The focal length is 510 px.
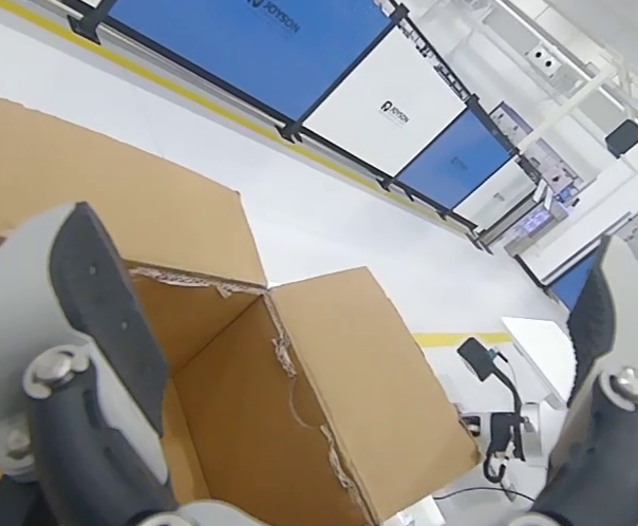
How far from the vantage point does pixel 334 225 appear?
3206mm

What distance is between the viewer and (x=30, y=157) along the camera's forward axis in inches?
14.48

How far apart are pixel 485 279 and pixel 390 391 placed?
514.4cm

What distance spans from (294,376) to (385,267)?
2952mm

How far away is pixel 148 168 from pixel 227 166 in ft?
7.25

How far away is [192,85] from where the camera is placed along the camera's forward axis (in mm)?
2869

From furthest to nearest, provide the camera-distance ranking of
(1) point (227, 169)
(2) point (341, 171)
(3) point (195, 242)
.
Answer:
1. (2) point (341, 171)
2. (1) point (227, 169)
3. (3) point (195, 242)

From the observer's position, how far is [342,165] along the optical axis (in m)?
4.12

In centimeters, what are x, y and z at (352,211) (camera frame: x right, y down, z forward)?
(24.4, -36.8, 360.1)

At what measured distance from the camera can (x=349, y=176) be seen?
13.218 feet

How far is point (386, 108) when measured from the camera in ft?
12.40

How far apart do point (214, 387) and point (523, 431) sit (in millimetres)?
378

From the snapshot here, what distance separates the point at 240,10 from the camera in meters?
2.58

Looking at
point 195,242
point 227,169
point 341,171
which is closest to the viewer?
point 195,242

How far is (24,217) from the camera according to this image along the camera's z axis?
0.34 metres

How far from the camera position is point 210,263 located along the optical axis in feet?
1.54

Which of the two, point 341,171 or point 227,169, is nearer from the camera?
point 227,169

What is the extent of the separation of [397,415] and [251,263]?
0.21 meters

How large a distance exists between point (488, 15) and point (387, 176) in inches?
197.24

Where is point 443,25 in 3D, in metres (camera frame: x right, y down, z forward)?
(2.016, -3.859, 7.791)

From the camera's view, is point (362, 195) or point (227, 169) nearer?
point (227, 169)

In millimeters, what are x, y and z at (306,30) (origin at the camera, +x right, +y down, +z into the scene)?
(-73, -1376, 2876)

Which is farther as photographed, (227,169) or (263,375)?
(227,169)
